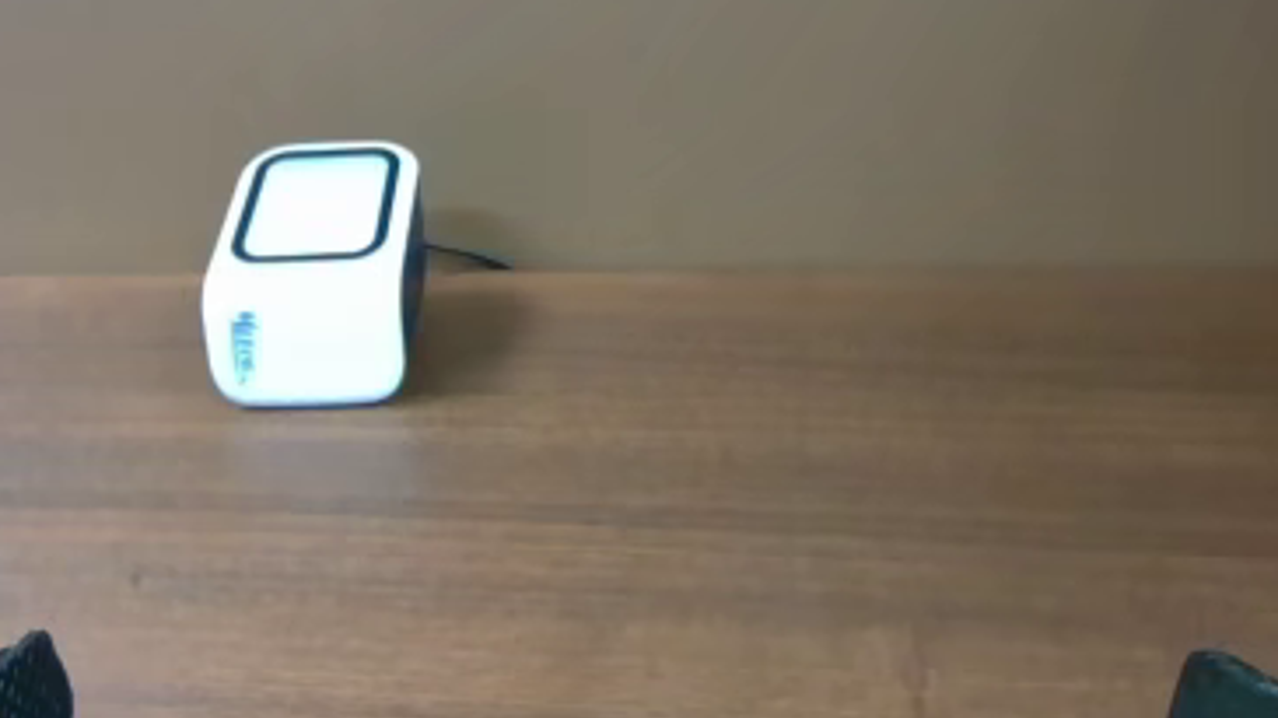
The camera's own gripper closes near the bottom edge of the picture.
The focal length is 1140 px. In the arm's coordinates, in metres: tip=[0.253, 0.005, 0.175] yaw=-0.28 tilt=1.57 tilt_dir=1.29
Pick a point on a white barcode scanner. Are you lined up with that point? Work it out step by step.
White barcode scanner: pixel (313, 292)
Where the gripper would land, going straight down: below the picture
Gap right in the picture: about -0.140 m
Gap up in the picture: about 0.383 m
Picture right, in the arm's axes = (cos(yaw), sin(yaw)) = (cos(-0.28), sin(-0.28)) = (0.961, -0.276)
Picture up, in the arm's axes = (-sin(yaw), cos(yaw)) = (0.276, 0.961)
Move = gap right * picture right + gap up * picture up = -0.140 * (0.961, -0.276) + 0.383 * (0.276, 0.961) = (-0.029, 0.407) m
New position = tip + move = (0.253, 0.005) + (-0.029, 0.407) = (0.224, 0.412) m
Length of the move = sqrt((-0.029)^2 + 0.407^2) = 0.408 m
Lined up (within 0.02 m)? 0.408 >= 0.02, so no
